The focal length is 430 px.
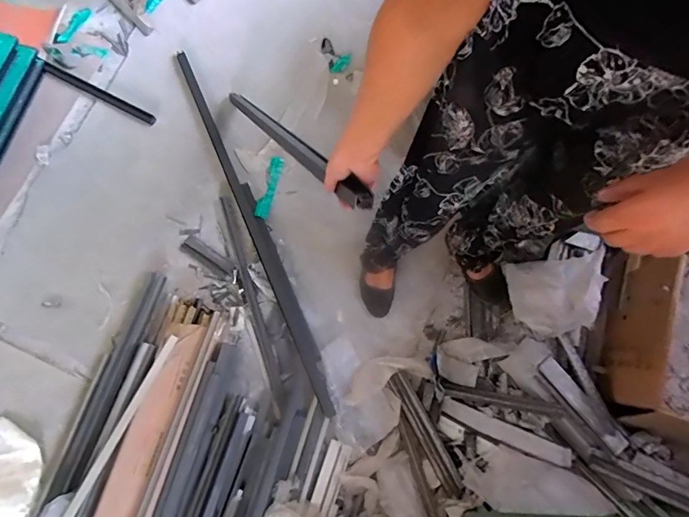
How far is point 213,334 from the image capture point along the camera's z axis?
44.31 inches

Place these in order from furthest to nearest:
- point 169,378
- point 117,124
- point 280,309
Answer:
point 117,124, point 280,309, point 169,378

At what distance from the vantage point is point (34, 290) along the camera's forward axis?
1171 millimetres

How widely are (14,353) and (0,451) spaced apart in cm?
25.6

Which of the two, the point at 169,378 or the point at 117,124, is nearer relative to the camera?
the point at 169,378

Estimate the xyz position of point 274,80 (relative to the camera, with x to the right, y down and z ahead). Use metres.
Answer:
(-0.244, -0.606, 1.435)

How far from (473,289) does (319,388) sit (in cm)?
51.4

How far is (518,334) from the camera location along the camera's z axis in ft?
4.001

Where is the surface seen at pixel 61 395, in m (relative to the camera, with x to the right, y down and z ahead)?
(-0.782, 0.378, 1.108)

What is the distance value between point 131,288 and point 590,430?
1.270m

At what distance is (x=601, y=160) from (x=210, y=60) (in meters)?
1.257

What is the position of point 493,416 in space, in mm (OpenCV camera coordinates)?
(382, 411, 1148)

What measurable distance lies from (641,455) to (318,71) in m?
1.425

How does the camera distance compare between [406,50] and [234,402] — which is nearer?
[406,50]

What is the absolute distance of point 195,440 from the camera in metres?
1.063

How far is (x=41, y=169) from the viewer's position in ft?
4.203

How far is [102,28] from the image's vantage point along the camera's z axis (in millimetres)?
1455

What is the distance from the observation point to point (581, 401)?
1.132 m

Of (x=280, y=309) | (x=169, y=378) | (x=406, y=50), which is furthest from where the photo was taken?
(x=280, y=309)

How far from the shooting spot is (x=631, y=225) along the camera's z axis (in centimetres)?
45.5

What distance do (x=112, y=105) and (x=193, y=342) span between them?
2.844 feet

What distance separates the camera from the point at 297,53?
145.6 centimetres

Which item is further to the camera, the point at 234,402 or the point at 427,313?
the point at 427,313
